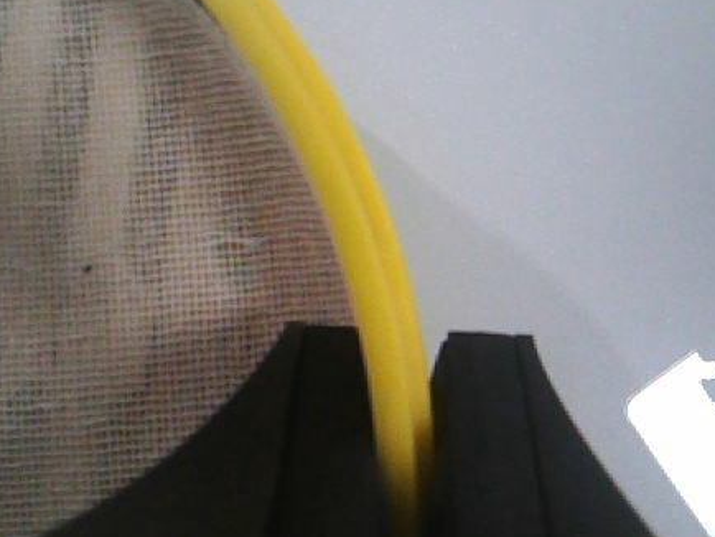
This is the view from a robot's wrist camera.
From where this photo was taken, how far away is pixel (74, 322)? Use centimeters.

15.8 cm.

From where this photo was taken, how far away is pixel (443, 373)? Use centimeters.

10.5 cm.

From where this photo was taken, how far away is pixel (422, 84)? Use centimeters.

24.4 cm.

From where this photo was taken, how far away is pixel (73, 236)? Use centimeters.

15.7 cm.

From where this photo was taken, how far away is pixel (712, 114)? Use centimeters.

24.1 cm.

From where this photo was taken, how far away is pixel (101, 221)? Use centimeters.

15.6 cm.

